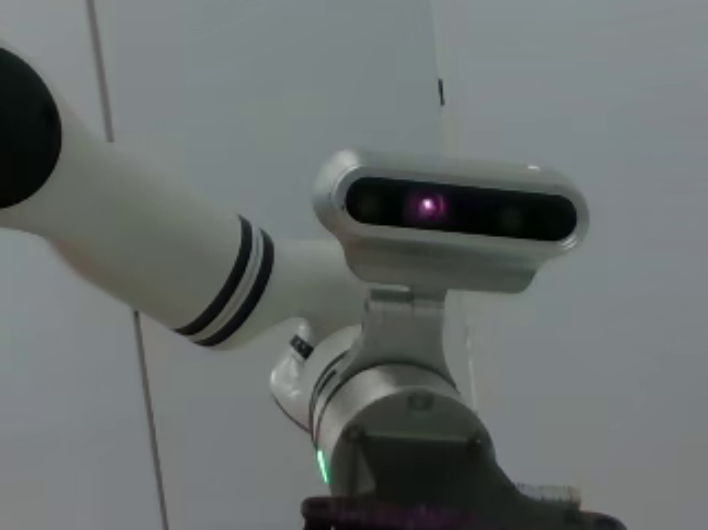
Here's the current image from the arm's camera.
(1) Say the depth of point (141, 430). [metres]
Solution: 1.59m, roughly.
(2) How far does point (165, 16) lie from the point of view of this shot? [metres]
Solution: 1.53m or so.
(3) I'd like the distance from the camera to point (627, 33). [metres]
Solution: 1.41m.
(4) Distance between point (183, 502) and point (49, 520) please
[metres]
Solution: Roughly 0.17m.
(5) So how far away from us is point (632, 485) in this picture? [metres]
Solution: 1.48m or so.
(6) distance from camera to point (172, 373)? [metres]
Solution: Its depth is about 1.57m.
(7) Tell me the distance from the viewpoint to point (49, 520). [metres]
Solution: Its depth is about 1.61m.
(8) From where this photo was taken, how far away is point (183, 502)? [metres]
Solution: Point (183, 502) sits about 1.59m away.
